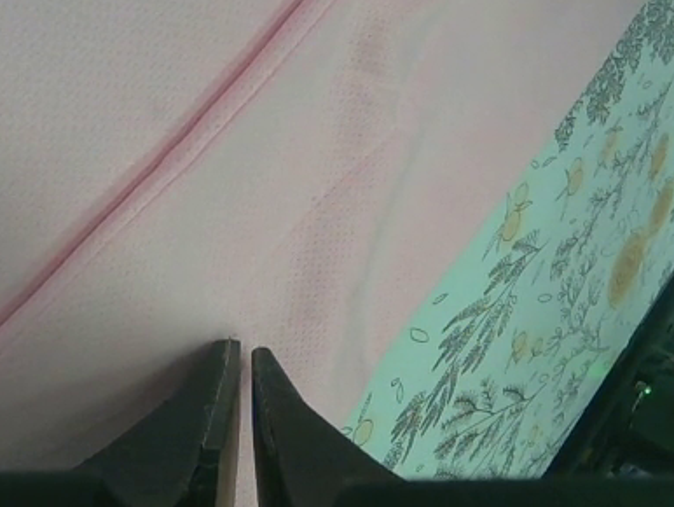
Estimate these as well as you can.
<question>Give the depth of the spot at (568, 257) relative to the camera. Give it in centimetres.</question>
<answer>29.6 centimetres</answer>
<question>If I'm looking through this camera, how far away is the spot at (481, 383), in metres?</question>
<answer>0.266 metres</answer>
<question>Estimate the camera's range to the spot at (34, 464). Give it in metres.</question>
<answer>0.117 metres</answer>
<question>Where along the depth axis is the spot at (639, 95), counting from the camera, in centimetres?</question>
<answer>30.3 centimetres</answer>
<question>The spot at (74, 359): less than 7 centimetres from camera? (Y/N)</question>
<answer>N</answer>
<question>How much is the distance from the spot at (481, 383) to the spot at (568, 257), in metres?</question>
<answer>0.069 metres</answer>
